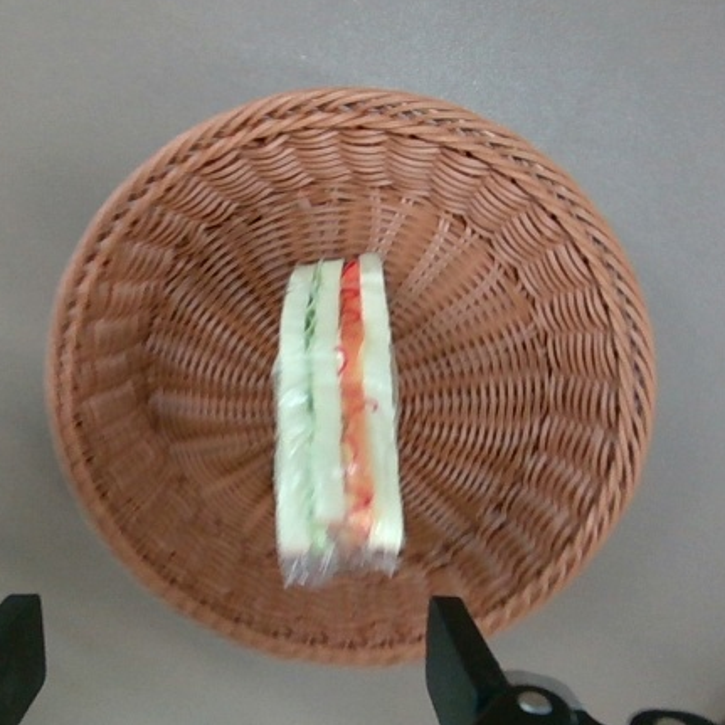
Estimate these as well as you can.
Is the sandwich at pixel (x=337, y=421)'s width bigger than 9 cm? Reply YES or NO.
NO
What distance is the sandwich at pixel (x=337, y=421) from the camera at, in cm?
It's roughly 27.5 cm from the lens.
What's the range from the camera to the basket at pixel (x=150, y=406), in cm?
37.9 cm or so.
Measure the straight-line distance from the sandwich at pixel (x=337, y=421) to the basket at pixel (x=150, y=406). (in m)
Around 0.145 m, point to point.
